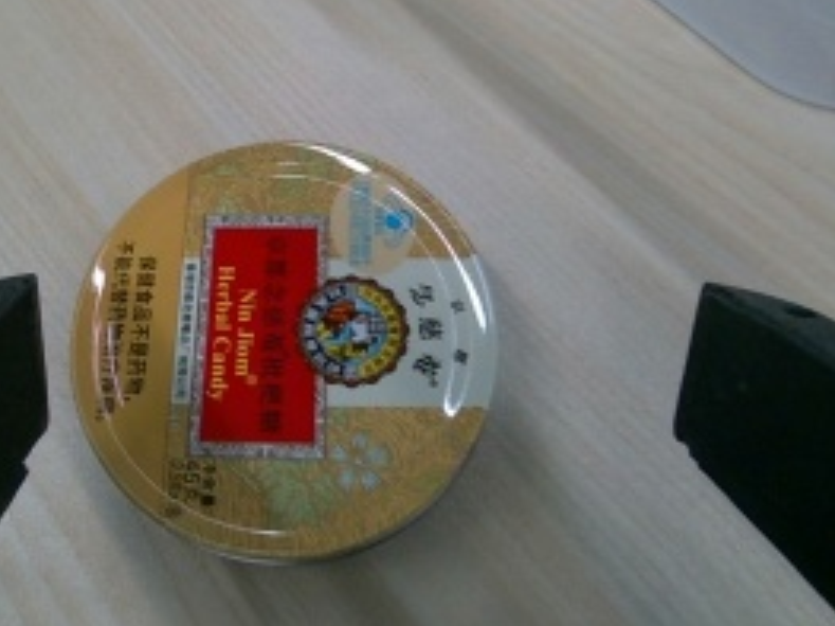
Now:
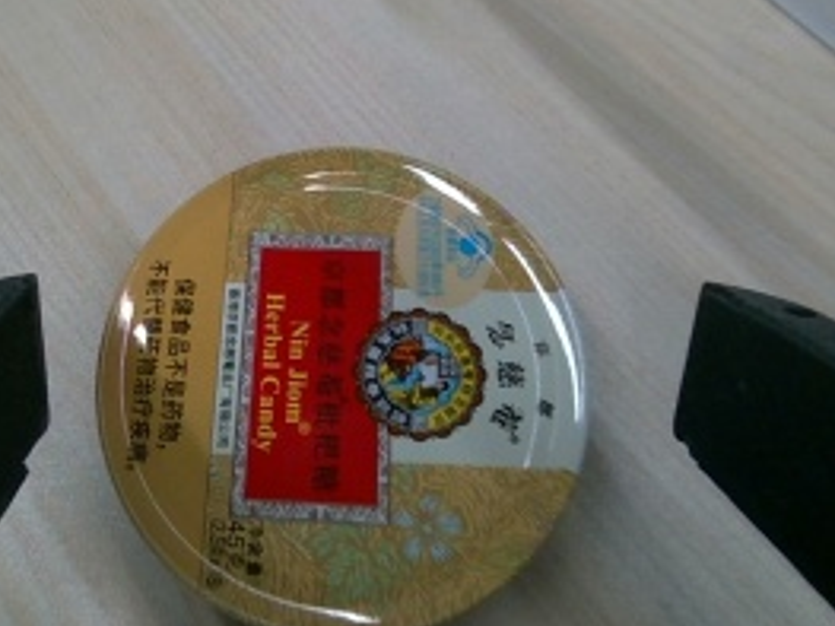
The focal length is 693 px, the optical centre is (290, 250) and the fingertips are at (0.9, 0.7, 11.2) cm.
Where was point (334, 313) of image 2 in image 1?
[277, 281]
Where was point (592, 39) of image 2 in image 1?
[513, 49]
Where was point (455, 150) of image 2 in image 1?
[393, 148]
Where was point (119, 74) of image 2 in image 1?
[92, 89]
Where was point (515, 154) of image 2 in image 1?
[447, 149]
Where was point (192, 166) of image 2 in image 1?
[157, 166]
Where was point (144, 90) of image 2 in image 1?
[115, 102]
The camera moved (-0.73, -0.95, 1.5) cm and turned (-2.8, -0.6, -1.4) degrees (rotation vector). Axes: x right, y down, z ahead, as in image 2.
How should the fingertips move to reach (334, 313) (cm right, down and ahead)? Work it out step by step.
In image 1: (277, 281)
Lens distortion: small
With the camera's turn undone = (277, 281) rotated by (2.8, 0.6, 1.4) degrees = (284, 247)
Shift in y = 247 - 313 = -66 px
Pixels from centre = 247 - 250 = -3 px
Depth = (focal length * move down - pixels from centre * move ahead) / shift = (693 * (-0.95) - (-3) * 1.5) / (-66) = (-658.35 - (-4.5)) / (-66) = -653.85 / (-66) = 9.9 cm
Right of the camera = (x - centre x) * depth / focal length = (334 - 290) * 9.9 / 693 = 0.6 cm
Down from the camera = (y - centre y) * depth / focal length = (313 - 250) * 9.9 / 693 = 0.9 cm
From the fingertips = (right, down, depth) - fingertips = (0.6, 0.9, 9.9) - (0.9, 0.7, 11.2) = (-0.3, 0.2, -1.3) cm
If I closed now, would that point be between the fingertips? yes
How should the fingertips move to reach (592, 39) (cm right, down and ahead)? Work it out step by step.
In image 1: (513, 49)
Lens distortion: small
With the camera's turn undone = (513, 49) rotated by (2.8, 0.6, 1.4) degrees = (530, 17)
Shift in x = 530 - 592 = -62 px
Pixels from centre = 530 - 290 = 240 px
Depth = (focal length * move right - pixels from centre * move ahead) / shift = (693 * (-0.73) - 240 * 1.5) / (-62) = (-505.89 - 360) / (-62) = -865.89 / (-62) = 14.0 cm
Right of the camera = (x - centre x) * depth / focal length = (592 - 290) * 14.0 / 693 = 6.1 cm
Down from the camera = (y - centre y) * depth / focal length = (39 - 250) * 14.0 / 693 = -4.3 cm
From the fingertips = (right, down, depth) - fingertips = (6.1, -4.3, 14.0) - (0.9, 0.7, 11.2) = (5.2, -5.0, 2.8) cm
If I closed now, would that point be between the fingertips? no
